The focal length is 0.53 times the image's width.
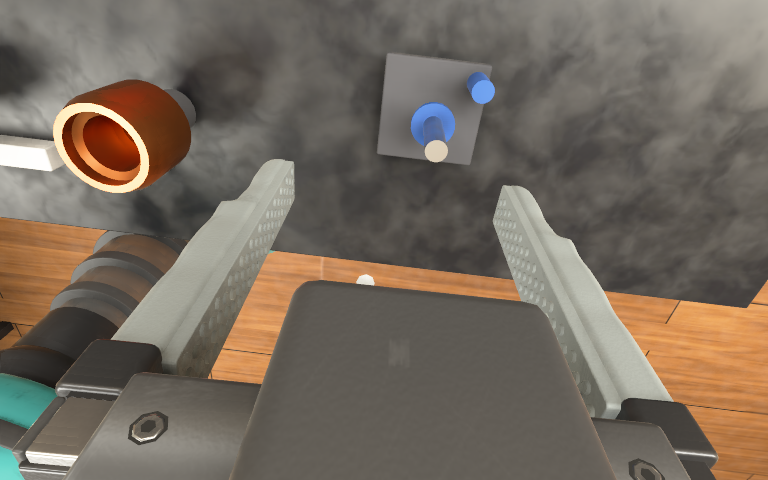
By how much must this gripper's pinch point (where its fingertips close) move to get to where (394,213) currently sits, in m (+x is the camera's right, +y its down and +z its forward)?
(0.006, -0.010, 0.286)

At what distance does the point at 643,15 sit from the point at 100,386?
16.98 inches

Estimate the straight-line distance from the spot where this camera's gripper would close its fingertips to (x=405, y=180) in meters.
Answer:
0.27

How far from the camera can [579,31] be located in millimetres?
352

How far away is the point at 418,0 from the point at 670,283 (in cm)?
41.0

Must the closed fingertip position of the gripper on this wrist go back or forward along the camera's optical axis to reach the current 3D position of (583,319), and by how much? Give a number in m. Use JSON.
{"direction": "back", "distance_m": 0.069}

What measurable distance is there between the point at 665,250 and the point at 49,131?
25.98 inches

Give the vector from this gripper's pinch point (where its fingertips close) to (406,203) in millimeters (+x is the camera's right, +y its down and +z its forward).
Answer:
(19, -20, 279)

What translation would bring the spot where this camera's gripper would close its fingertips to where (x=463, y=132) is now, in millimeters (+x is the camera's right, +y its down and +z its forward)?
(68, -79, 215)

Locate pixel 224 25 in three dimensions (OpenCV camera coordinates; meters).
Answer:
(-0.139, -0.187, 0.366)

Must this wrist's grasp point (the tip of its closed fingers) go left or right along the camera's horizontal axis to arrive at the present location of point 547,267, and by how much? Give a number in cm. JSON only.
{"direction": "right", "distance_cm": 4.1}

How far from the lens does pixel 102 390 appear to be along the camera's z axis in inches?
2.68

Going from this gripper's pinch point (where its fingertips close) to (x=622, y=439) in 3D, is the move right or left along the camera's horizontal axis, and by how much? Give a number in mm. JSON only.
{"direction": "right", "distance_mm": 30}

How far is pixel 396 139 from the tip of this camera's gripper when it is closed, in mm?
235

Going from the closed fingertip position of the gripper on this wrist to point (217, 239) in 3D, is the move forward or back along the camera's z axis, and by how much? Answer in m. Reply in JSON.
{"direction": "back", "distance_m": 0.057}

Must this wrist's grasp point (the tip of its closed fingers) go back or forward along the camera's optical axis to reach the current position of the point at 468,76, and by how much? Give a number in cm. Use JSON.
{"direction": "forward", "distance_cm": 19.0}

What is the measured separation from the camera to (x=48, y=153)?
16.45 inches

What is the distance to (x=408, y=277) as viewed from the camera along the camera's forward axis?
1.41 meters

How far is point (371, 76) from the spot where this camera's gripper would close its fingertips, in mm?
250

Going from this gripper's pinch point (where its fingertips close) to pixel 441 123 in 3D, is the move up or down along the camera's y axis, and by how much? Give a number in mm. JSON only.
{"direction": "up", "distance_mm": 72}
